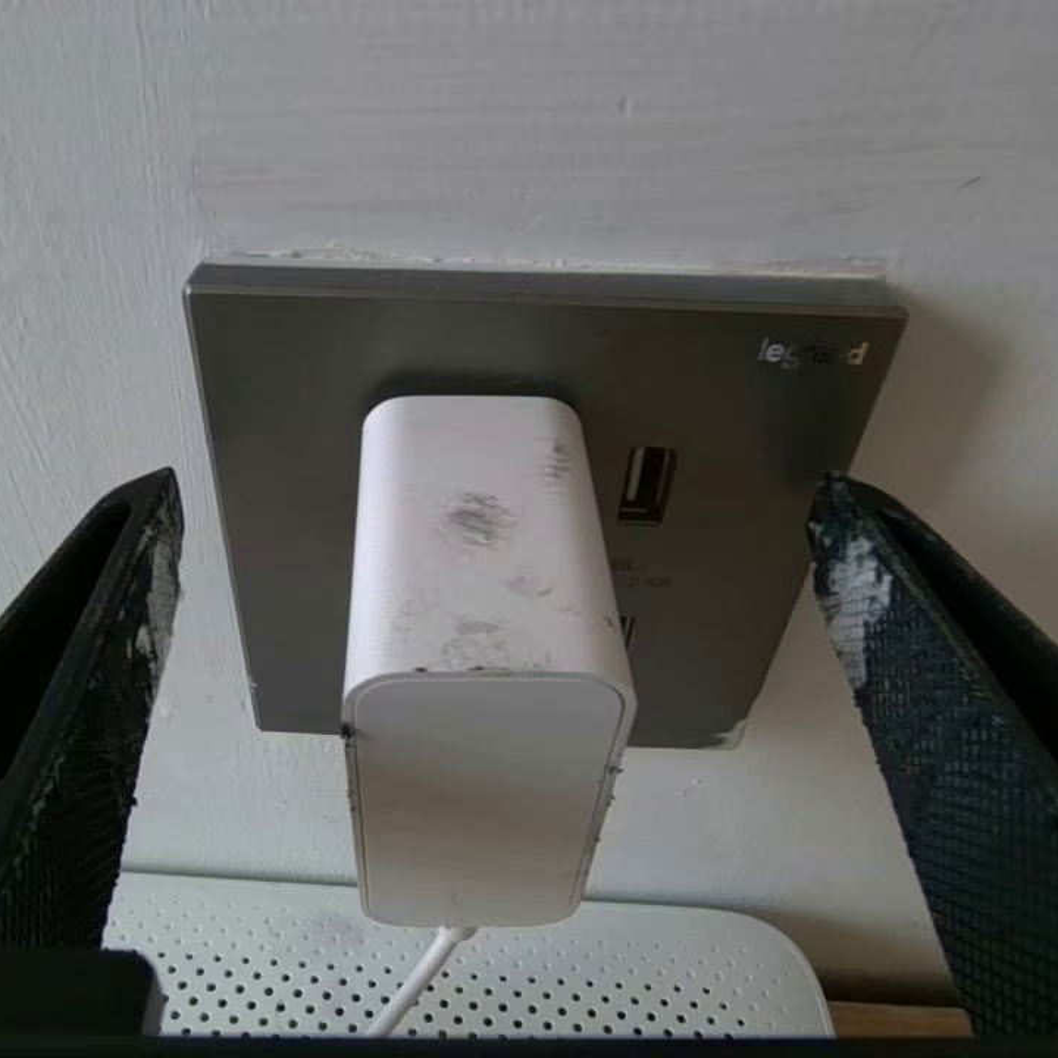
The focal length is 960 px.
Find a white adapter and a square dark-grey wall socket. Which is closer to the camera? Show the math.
White adapter: pixel (491, 703), depth ~ 8.8 cm
Square dark-grey wall socket: pixel (713, 369), depth ~ 11.3 cm
Comparison: 8.8 < 11.3
Closer: white adapter
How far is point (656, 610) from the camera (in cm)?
14.0
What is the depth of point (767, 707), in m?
0.181
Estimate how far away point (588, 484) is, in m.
0.103
